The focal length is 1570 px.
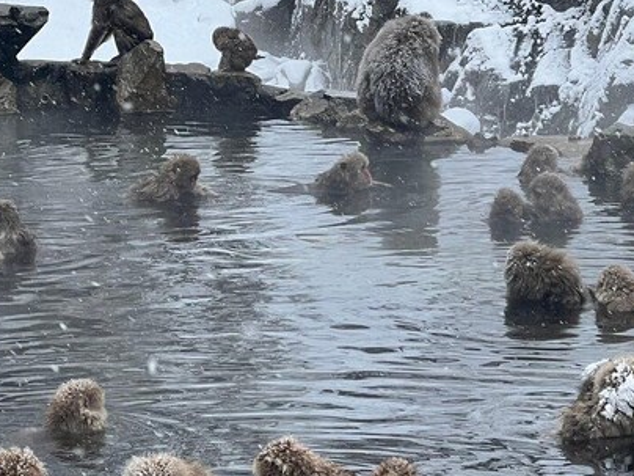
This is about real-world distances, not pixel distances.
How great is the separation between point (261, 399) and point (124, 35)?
1305cm

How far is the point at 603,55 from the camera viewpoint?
20.7 metres

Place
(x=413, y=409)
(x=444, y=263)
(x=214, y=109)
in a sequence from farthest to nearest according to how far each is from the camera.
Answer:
(x=214, y=109) → (x=444, y=263) → (x=413, y=409)

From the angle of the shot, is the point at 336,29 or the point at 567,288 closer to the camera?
the point at 567,288

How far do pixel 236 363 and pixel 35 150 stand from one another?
903 cm

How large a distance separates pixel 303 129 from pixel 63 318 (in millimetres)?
9408

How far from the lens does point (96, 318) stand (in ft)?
33.0

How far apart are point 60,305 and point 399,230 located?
3447 mm

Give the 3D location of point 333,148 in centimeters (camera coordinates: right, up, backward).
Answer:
(18, 99, -1747)

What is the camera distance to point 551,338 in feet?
30.9

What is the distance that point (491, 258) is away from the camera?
38.7 ft

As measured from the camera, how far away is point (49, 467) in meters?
7.17

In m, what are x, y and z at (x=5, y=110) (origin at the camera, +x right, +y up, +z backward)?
(-3.95, 1.62, -20.23)

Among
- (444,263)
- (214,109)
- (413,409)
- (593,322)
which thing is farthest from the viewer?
(214,109)

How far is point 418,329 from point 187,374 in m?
1.66

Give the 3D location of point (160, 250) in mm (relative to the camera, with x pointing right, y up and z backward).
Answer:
(-1191, -97, -12086)

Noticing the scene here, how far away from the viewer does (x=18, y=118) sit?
19951 mm

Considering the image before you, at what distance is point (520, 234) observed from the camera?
41.4 ft

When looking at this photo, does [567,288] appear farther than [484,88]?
No

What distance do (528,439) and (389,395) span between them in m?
0.98

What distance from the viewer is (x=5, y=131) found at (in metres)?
18.8

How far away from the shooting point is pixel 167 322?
9.88 meters
